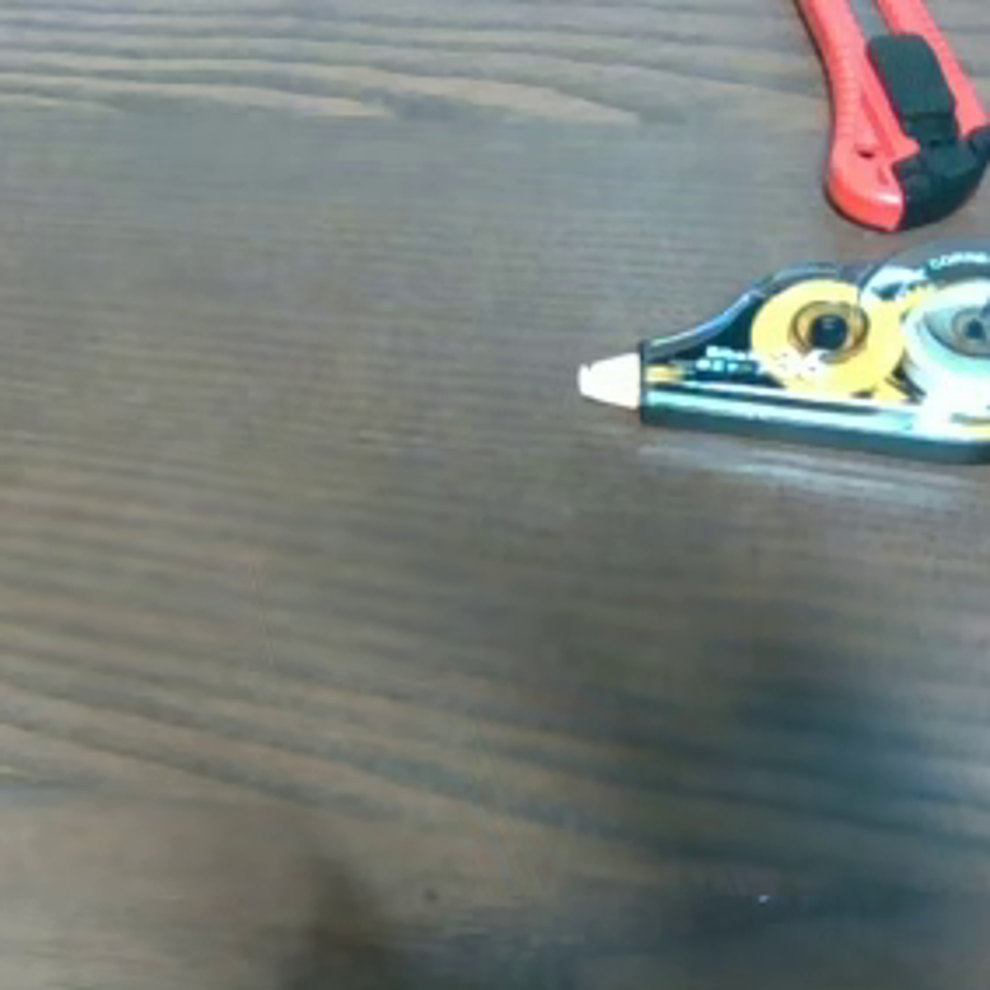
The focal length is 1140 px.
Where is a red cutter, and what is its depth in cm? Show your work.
Pixel: (911, 127)
Endpoints: (834, 118), (972, 96)
Span in pixels = sqrt((972 - 834)^2 + (118 - 96)^2) = 140 px
Actual span ≈ 3.3 cm
Distance from the camera = focal length * actual span / span in pixels = 1140 * 3.3 / 140 = 26.9 cm
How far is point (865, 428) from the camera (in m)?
0.237
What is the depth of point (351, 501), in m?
0.258
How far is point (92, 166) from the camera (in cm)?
34.5
